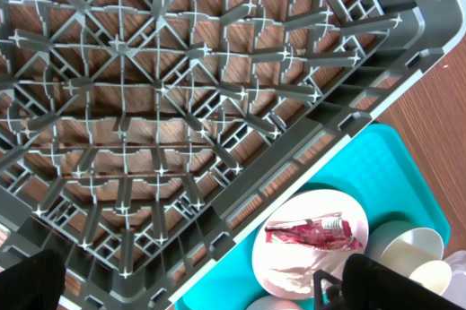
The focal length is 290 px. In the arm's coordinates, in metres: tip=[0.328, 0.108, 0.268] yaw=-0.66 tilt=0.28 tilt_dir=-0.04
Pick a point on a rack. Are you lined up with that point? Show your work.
Rack: at (141, 116)
Spot straight below the gripper: (152, 125)
Error right in the picture ≈ -0.013 m
Error up in the picture ≈ 0.012 m
Picture right, in the arm's axes = (cos(yaw), sin(yaw)) = (cos(-0.66), sin(-0.66)) = (0.790, -0.613)
Picture up, in the arm's axes = (-sin(yaw), cos(yaw)) = (0.613, 0.790)
Move = error right × picture right + error up × picture up = -0.013 × (0.790, -0.613) + 0.012 × (0.613, 0.790) = (-0.003, 0.017) m
New position = tip + move = (0.328, 0.108) + (-0.003, 0.017) = (0.325, 0.125) m
Distance to move = √((-0.003)² + 0.017²) = 0.017 m
Lined up (within 0.02 m)? 0.017 < 0.02, so yes
